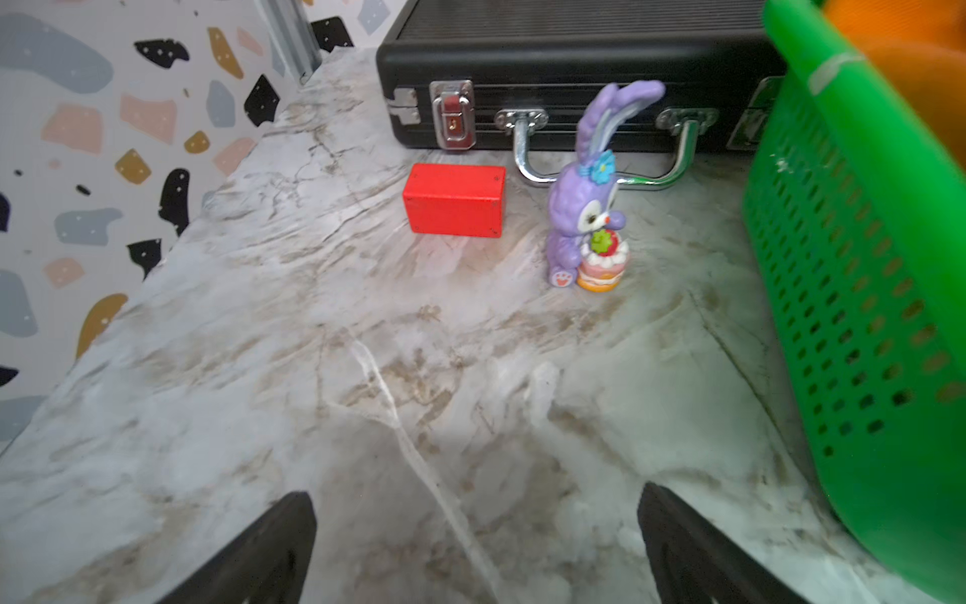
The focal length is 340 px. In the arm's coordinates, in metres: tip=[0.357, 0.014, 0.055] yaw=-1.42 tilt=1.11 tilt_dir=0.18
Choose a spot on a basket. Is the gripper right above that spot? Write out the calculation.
Basket: at (836, 168)
Where the gripper would land: (485, 520)
Offset right in the picture ≈ 0.125 m
Offset up in the picture ≈ 0.087 m
Picture right, in the arm's axes = (cos(yaw), sin(yaw)) = (cos(-1.42), sin(-1.42)) = (0.150, -0.989)
Picture up, in the arm's axes = (-sin(yaw), cos(yaw)) = (0.989, 0.150)
Move = offset right × picture right + offset up × picture up = 0.125 × (0.150, -0.989) + 0.087 × (0.989, 0.150) = (0.105, -0.111) m
New position = tip + move = (0.357, 0.014) + (0.105, -0.111) = (0.462, -0.097) m
Distance to move = √(0.105² + (-0.111)²) = 0.153 m
Lined up (within 0.02 m)? 0.153 ≥ 0.02, so no
